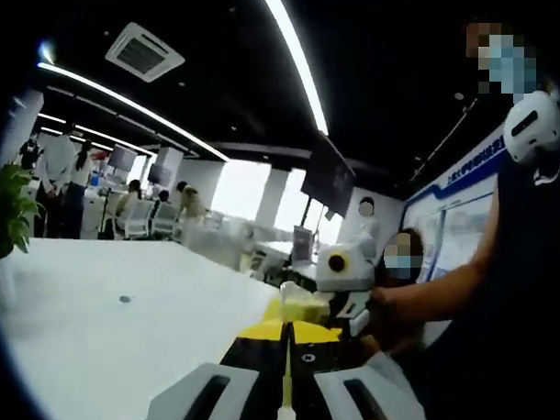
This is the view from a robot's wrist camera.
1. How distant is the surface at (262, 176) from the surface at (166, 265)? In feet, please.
Approx. 16.2 feet
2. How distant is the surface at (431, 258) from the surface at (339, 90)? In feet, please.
Approx. 8.3 feet
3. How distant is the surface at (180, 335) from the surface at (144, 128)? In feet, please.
Approx. 19.3 feet
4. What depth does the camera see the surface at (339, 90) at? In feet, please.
Approx. 7.1 feet
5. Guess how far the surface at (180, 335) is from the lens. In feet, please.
Approx. 1.2 feet
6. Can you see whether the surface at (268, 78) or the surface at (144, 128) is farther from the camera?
The surface at (144, 128)
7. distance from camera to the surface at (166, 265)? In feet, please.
Approx. 2.5 feet
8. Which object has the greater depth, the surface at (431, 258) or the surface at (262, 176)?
The surface at (262, 176)
